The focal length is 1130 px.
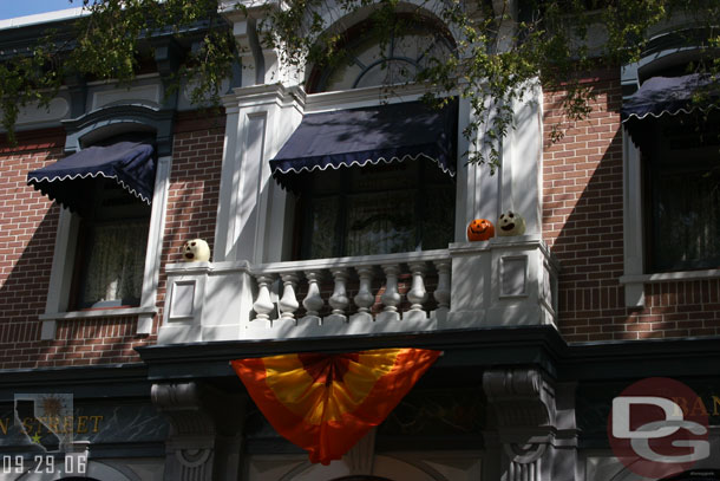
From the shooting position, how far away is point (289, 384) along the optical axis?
488 inches

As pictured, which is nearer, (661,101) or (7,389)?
(661,101)

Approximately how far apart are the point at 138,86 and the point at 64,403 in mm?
4594

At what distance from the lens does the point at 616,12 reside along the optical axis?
12914mm

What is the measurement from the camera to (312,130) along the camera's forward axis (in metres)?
14.4

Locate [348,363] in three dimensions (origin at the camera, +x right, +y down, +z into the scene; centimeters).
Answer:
(-12, 133, 1231)

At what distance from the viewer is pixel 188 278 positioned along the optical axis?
13.5 metres

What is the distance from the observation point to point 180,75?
1434 centimetres

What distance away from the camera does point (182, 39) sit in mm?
15688

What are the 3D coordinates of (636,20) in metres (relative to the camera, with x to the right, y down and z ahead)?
(3.03, -2.40, 12.40)

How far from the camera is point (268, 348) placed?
12.7 m

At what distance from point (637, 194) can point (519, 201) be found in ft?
4.37

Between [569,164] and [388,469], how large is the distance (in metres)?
4.13

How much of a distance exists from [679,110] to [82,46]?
6.75 metres

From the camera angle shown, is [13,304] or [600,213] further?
[13,304]

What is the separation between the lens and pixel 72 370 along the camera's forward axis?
47.2 ft

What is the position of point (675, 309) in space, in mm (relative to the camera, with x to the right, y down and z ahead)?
(3432, 744, 12320)

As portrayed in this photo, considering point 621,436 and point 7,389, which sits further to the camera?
point 7,389

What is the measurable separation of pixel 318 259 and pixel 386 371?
7.62ft

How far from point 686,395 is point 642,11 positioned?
13.2ft

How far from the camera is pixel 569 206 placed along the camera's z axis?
13.2 meters
